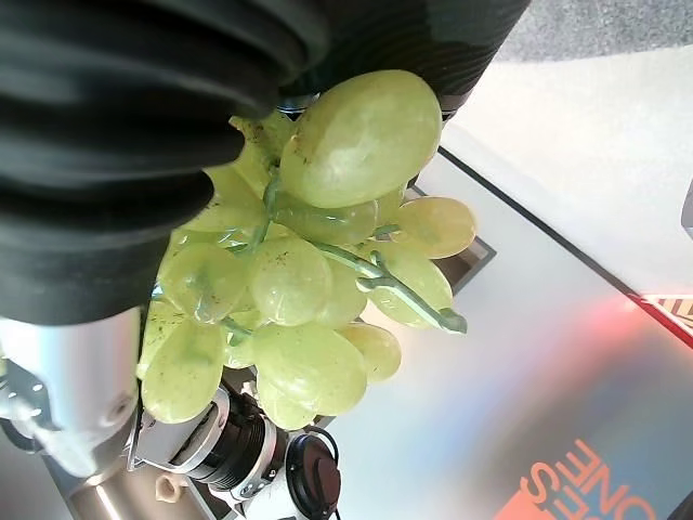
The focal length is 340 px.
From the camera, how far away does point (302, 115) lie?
0.084m

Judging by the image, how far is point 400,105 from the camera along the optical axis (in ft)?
0.229

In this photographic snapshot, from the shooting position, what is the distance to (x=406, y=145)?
0.076 metres

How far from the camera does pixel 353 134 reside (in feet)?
0.247

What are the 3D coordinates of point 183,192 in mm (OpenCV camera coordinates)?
(-28, -16, 65)

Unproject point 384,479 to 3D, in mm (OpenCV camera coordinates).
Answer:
(186, 680, 1165)

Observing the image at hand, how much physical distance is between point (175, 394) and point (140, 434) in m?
0.198

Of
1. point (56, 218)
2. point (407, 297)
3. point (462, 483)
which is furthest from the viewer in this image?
point (462, 483)

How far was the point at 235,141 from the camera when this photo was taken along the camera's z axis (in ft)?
0.247

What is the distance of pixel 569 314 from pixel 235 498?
1.386 meters

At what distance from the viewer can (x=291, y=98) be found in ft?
0.276

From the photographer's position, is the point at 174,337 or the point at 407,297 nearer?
the point at 407,297

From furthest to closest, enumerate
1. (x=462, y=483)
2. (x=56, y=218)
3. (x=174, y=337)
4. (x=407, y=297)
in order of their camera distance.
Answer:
1. (x=462, y=483)
2. (x=174, y=337)
3. (x=407, y=297)
4. (x=56, y=218)

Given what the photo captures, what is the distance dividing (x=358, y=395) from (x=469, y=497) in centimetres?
134.1

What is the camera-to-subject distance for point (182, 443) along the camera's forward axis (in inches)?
11.01

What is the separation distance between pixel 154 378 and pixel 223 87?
3.59 inches

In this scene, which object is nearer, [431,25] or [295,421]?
[431,25]

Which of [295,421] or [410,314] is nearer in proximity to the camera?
[410,314]

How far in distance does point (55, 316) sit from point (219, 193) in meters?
0.046

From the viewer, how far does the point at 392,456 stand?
1182 mm

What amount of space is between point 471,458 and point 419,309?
1.328 m

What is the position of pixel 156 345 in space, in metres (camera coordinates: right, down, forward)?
(-0.056, 0.022, 0.111)

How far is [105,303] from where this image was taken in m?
0.067
